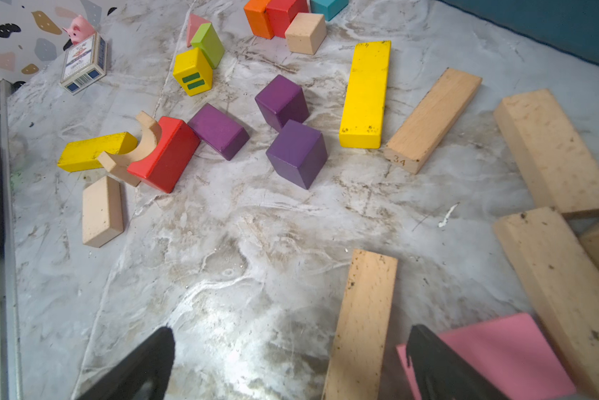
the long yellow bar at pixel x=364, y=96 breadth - 2.9 centimetres
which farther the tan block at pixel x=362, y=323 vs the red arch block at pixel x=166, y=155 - The red arch block
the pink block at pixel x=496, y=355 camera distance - 10.5 centimetres
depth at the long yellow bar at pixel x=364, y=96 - 18.1 centimetres
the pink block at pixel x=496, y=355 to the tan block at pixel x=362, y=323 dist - 5.7 centimetres
